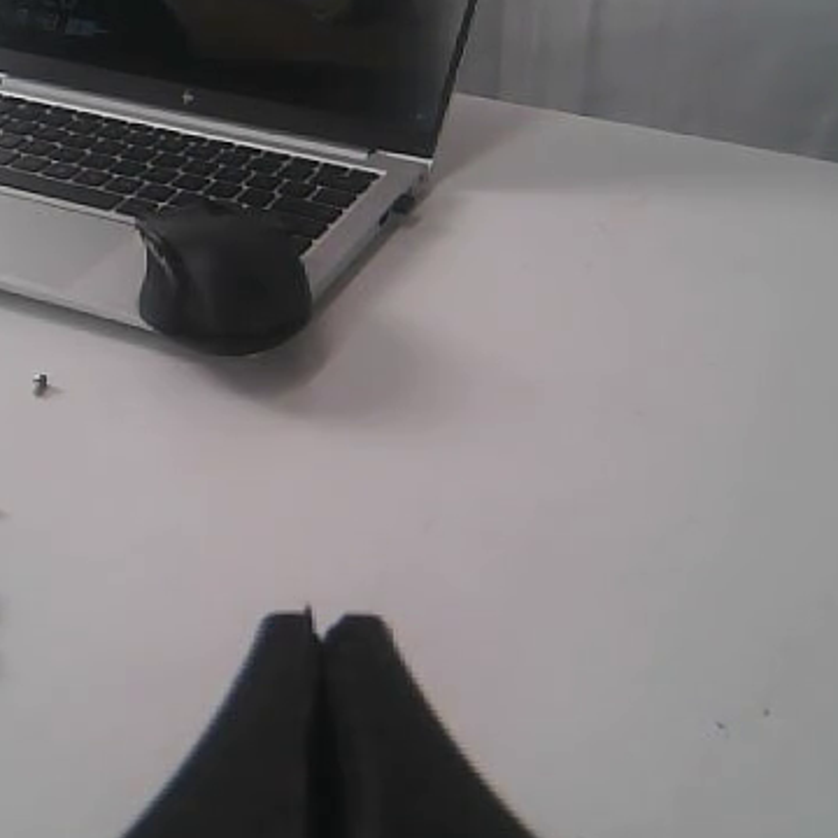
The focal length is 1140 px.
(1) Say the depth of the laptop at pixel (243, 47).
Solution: 63.7 cm
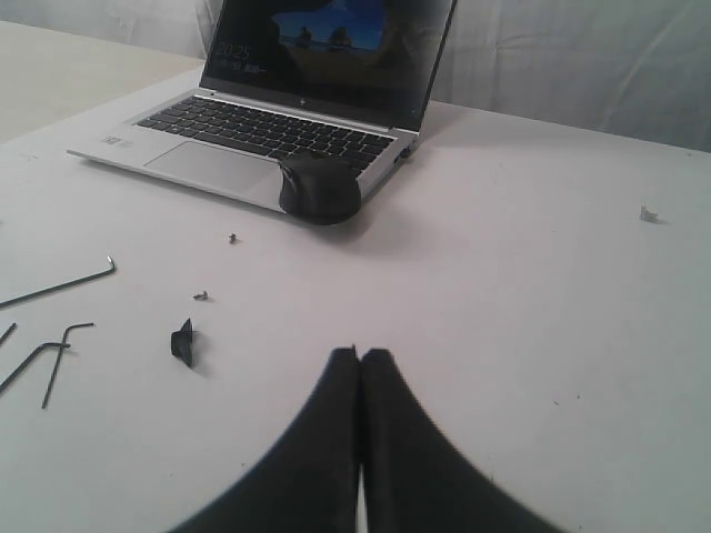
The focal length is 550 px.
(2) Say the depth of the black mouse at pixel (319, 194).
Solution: 44.0 cm
